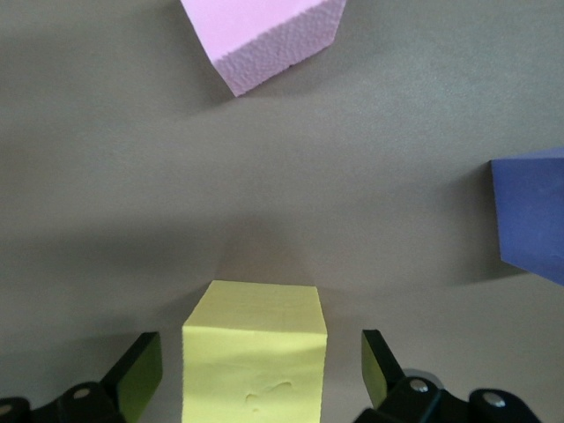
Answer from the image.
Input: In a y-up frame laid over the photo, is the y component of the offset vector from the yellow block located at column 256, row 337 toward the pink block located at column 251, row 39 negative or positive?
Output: positive
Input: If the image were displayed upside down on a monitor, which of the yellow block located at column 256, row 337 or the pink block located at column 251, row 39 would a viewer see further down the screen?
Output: the pink block
